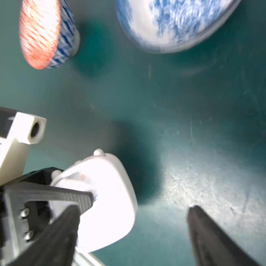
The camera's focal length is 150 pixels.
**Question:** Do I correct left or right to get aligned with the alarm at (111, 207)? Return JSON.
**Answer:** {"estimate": "left"}

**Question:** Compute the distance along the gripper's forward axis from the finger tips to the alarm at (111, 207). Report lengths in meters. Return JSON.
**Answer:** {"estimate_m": 0.043}

